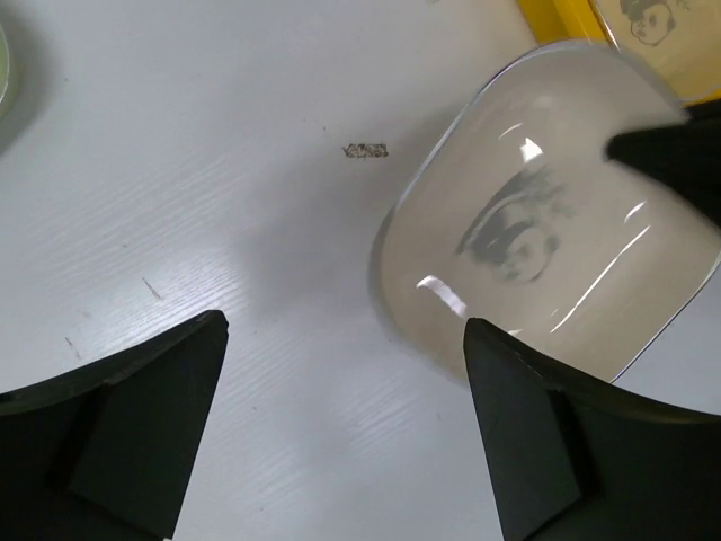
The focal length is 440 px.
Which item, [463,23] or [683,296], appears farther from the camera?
[463,23]

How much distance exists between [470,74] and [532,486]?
11.73 inches

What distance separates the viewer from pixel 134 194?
0.288 metres

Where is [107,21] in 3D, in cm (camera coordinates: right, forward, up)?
(-15.9, 27.6, 15.9)

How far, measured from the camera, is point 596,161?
0.673 feet

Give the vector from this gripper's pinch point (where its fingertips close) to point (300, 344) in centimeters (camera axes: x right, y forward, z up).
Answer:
(-3.7, 16.6, -3.3)

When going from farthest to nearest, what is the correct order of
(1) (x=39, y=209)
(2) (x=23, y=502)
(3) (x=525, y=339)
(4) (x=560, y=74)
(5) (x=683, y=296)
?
(1) (x=39, y=209), (3) (x=525, y=339), (5) (x=683, y=296), (4) (x=560, y=74), (2) (x=23, y=502)

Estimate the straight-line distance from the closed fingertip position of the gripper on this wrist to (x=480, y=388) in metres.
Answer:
0.049

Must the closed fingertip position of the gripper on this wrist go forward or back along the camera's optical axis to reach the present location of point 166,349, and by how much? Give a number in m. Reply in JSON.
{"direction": "back", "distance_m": 0.042}

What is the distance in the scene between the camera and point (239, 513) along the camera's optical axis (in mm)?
320

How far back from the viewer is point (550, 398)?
8.1cm

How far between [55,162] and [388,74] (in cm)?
22.6

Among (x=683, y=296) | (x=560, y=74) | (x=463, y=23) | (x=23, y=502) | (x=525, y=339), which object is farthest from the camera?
(x=463, y=23)

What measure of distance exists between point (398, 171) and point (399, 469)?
0.732ft

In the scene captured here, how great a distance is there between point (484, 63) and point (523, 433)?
0.296m

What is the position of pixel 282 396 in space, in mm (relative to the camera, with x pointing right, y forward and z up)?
(-56, 317, -87)

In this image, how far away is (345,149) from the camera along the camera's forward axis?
12.11 inches

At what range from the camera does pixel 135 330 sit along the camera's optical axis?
29.6 cm

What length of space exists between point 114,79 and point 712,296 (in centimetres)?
48.4

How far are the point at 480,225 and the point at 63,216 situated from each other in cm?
25.9

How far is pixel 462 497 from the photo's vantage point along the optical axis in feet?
1.143

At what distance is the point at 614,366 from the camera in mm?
217

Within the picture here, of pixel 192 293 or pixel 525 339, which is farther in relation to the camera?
pixel 192 293

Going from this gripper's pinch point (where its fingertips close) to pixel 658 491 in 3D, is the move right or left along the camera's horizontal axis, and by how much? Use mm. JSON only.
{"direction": "right", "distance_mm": 44}

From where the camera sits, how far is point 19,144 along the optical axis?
0.274m

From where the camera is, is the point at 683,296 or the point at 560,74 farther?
the point at 683,296

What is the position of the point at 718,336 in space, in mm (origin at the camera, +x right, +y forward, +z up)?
(306, 374, -53)
